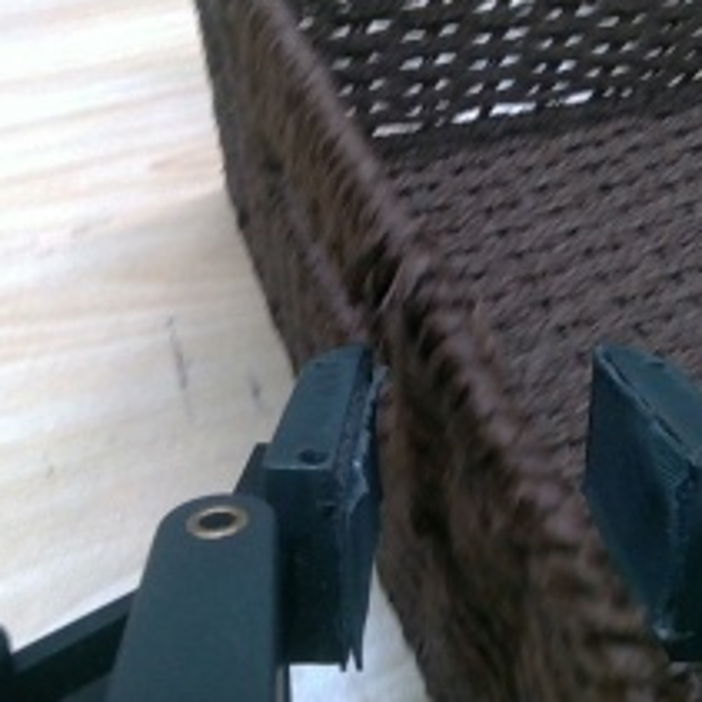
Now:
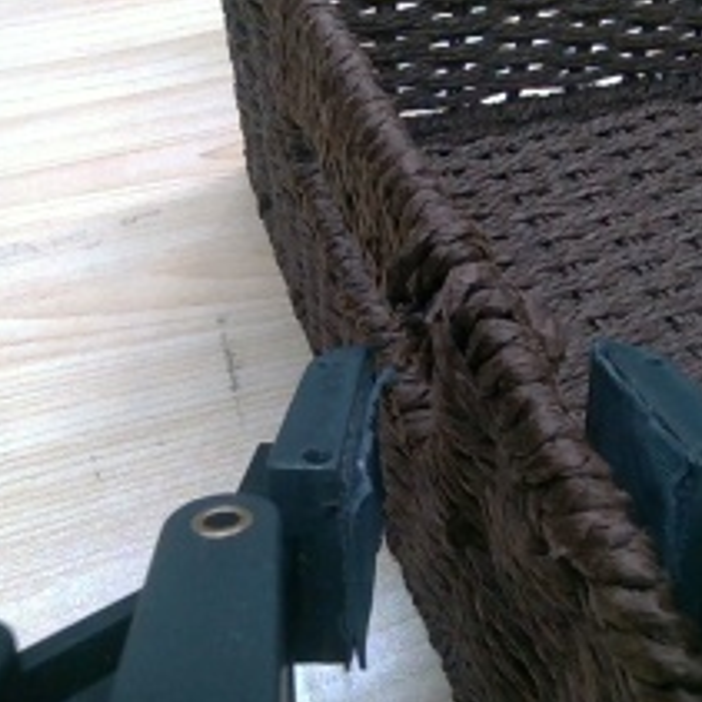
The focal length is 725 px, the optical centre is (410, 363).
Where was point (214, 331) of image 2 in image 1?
[163, 333]
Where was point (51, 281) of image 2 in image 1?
[4, 290]
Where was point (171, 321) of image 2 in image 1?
[122, 325]
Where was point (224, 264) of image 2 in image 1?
[174, 270]
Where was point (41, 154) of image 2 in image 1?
out of view
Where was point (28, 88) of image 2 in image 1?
out of view
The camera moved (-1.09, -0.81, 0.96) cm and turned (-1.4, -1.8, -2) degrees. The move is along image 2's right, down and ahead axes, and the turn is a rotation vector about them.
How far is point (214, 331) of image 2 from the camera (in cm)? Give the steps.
Same point in image 1: (163, 333)
Lens distortion: small
With the camera's turn undone = (163, 333) rotated by (1.4, 1.8, 2) degrees = (189, 307)
Parallax in x = 189 - 214 = -25 px
Pixels from centre = 189 - 410 = -221 px
Depth = (focal length · move right - pixels from centre · move ahead) / parallax = (725 · (-1.09) - (-221) · 0.96) / (-25) = (-790.25 - (-212.16)) / (-25) = -578.09 / (-25) = 23.1 cm
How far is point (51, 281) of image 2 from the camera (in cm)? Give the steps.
Same point in image 1: (4, 290)
Lens distortion: small
With the camera's turn undone = (4, 290) rotated by (1.4, 1.8, 2) degrees = (35, 260)
Parallax in y = 260 - 281 = -21 px
Pixels from centre = 260 - 363 = -103 px
Depth = (focal length · move down - pixels from centre · move ahead) / parallax = (725 · (-0.81) - (-103) · 0.96) / (-21) = (-587.25 - (-98.88)) / (-21) = -488.37 / (-21) = 23.3 cm
